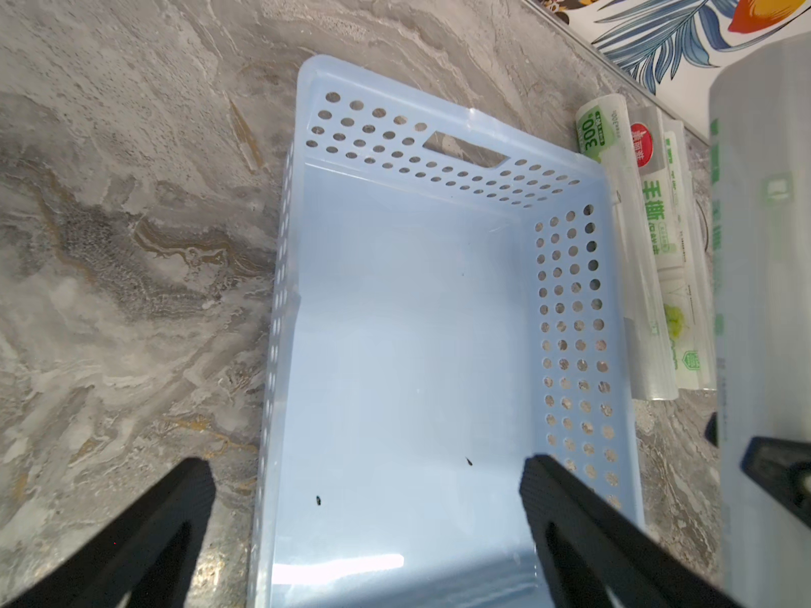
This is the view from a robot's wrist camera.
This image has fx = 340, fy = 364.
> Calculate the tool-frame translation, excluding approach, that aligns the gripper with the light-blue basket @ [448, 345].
The gripper should go 6.6cm right and 7.8cm down.
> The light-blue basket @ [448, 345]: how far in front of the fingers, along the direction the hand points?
16.6cm.
